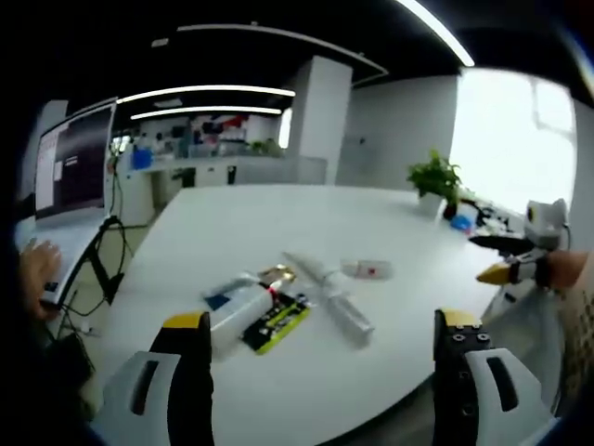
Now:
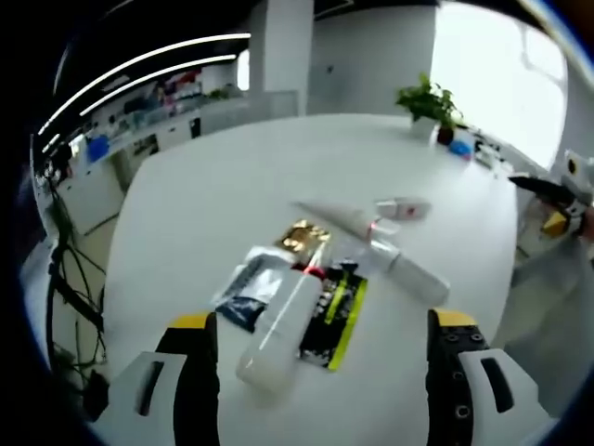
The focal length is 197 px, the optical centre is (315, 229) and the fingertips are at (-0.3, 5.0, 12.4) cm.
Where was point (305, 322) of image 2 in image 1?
[254, 320]
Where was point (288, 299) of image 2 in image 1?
[249, 302]
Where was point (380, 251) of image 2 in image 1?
[325, 291]
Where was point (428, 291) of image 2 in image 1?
[352, 326]
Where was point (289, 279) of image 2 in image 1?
[254, 290]
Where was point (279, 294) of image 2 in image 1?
[243, 294]
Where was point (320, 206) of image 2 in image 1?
[298, 256]
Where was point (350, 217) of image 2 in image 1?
[314, 267]
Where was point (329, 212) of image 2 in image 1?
[302, 261]
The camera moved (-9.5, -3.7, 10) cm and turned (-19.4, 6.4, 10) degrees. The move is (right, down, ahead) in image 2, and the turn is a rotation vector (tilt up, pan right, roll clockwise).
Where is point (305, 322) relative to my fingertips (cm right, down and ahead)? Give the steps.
In image 1: (254, 320)
Lens distortion: too large to triangulate
Depth ≈ 16.6 cm
Right of the camera ≈ -0.9 cm
Down from the camera ≈ 8.6 cm
Offset = (right, down, depth) − fingertips = (-0.9, 8.6, 16.6) − (-0.3, 5.0, 12.4) = (-0.6, 3.6, 4.2) cm
Between the fingers? no
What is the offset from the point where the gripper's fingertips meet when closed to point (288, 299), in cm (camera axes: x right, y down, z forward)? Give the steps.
In image 1: (249, 302)
Lens distortion: too large to triangulate
Depth ≈ 17.0 cm
Right of the camera ≈ -2.5 cm
Down from the camera ≈ 6.4 cm
Offset = (right, down, depth) − fingertips = (-2.5, 6.4, 17.0) − (-0.3, 5.0, 12.4) = (-2.2, 1.4, 4.6) cm
Between the fingers? no
